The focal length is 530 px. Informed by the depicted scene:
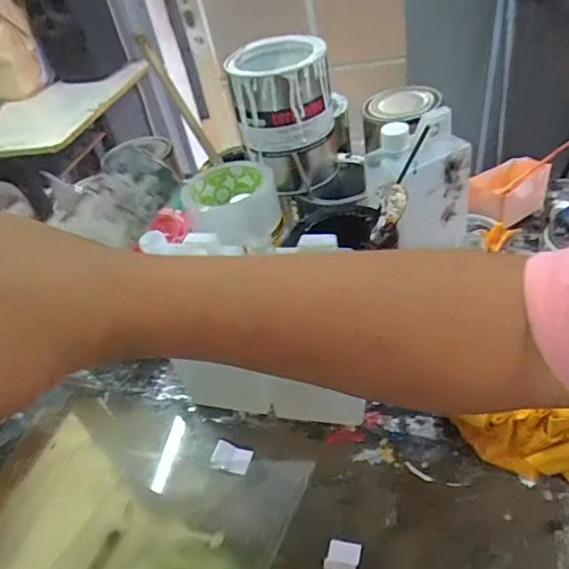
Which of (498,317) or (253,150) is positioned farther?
(253,150)

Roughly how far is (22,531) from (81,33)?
4.829ft

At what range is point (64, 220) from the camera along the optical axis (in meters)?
0.267

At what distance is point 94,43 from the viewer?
158.6 centimetres

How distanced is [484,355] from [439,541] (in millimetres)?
266

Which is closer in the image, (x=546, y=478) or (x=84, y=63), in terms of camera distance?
(x=546, y=478)

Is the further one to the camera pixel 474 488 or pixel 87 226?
pixel 474 488

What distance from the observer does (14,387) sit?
188 millimetres

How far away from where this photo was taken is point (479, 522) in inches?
18.15

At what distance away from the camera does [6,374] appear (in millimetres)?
186

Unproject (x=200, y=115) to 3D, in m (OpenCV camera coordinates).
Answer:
(-0.380, -0.761, 2.383)

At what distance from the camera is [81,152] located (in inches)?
68.47

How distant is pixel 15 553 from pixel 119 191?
414 mm

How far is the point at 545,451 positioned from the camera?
46.8 centimetres

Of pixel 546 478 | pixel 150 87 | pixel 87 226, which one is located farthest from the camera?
pixel 150 87

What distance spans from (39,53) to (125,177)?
1646 millimetres

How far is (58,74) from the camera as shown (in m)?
1.702

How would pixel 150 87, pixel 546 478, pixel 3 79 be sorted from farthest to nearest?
pixel 150 87 > pixel 3 79 > pixel 546 478

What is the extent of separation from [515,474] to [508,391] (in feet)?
0.813

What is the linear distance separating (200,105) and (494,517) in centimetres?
215.2

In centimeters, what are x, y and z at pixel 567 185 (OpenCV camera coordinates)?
(42.9, -15.0, 80.0)

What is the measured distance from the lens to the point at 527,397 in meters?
0.286

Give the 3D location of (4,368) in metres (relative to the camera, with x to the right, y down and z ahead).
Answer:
(-0.099, 0.030, 0.186)
